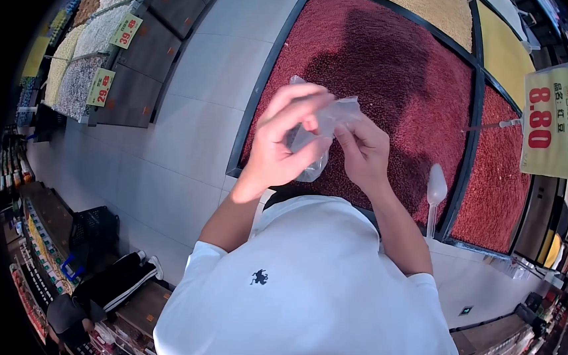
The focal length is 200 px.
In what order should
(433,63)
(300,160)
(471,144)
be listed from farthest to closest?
(471,144) → (433,63) → (300,160)

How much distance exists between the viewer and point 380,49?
1.325ft

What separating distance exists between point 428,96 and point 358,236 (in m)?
0.493

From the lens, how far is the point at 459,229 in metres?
0.599

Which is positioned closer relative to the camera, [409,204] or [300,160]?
[300,160]

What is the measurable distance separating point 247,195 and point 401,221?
261mm

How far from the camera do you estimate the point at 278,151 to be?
0.774ft

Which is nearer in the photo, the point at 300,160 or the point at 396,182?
the point at 300,160

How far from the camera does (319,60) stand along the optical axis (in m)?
0.485

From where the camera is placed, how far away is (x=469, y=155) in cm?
53.5

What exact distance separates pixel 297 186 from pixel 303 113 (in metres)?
0.390

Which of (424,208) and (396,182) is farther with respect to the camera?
(424,208)

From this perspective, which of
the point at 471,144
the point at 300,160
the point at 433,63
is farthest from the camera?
the point at 471,144

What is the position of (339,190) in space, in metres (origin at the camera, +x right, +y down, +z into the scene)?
(0.162, 0.037, 0.582)

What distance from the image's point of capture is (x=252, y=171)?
262 millimetres

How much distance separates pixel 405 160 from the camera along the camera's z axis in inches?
20.10

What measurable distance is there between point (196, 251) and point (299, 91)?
311 millimetres

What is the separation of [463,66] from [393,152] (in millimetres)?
657

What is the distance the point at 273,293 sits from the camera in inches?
7.51

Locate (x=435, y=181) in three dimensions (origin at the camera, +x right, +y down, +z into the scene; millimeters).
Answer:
(502, 7, 544)

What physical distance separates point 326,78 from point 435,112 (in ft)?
1.235

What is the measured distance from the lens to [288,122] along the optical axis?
8.55 inches

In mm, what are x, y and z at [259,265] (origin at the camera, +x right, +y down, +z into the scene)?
(-32, 107, 234)
